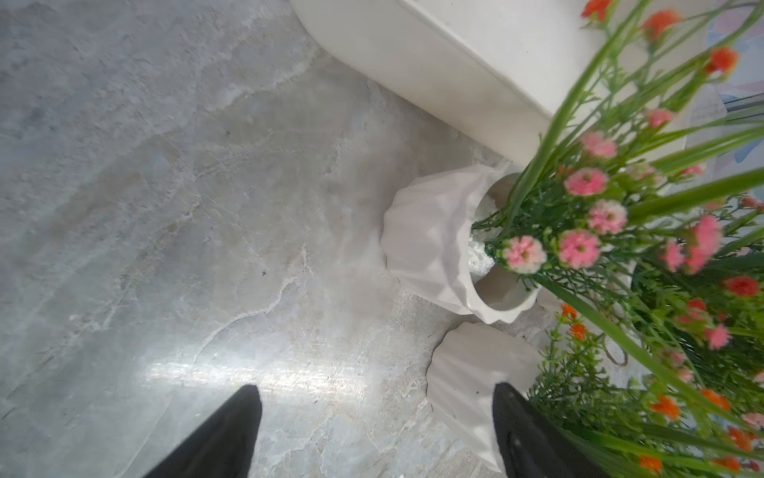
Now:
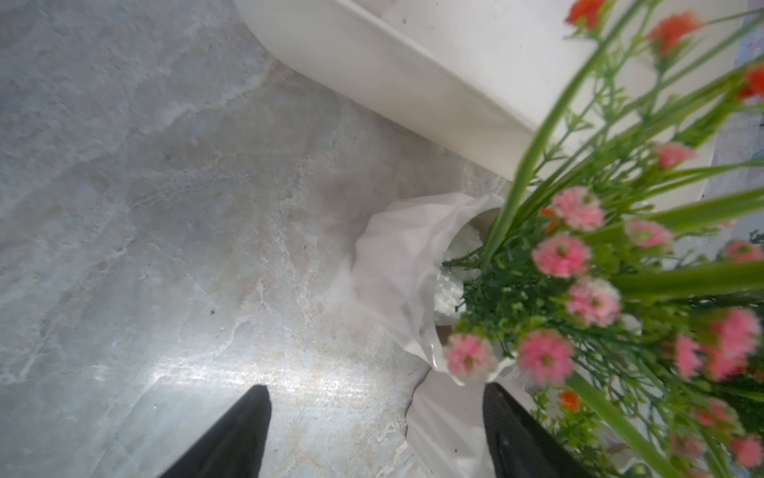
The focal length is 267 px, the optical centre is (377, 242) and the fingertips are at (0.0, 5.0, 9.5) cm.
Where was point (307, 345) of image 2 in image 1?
[343, 306]
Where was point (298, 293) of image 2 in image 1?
[335, 259]
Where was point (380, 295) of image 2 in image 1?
[412, 254]
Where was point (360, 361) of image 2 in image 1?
[387, 323]
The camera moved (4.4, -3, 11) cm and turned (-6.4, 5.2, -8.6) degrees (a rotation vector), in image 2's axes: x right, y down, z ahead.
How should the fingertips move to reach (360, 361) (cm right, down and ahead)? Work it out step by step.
Match in image 1: (387, 323)
Lens distortion: small
Without the rotation = (387, 323) rotated by (6.4, -5.2, 8.6) degrees = (353, 290)
Shift in y = 290 - 361 = -71 px
Pixels from centre = 290 - 242 = 48 px
Depth = (focal length × move down - pixels from centre × move ahead) / shift = (267 × (-3) - 48 × 11) / (-71) = (-801 - 528) / (-71) = -1329 / (-71) = 18.7 cm
Right of the camera ≈ -1.1 cm
Down from the camera ≈ 7.8 cm
Offset = (right, down, depth) - fingertips = (-1.1, 7.8, 18.7) - (0.0, 5.0, 9.5) = (-1.1, 2.8, 9.2) cm
Would the fingertips close on that exact spot? no
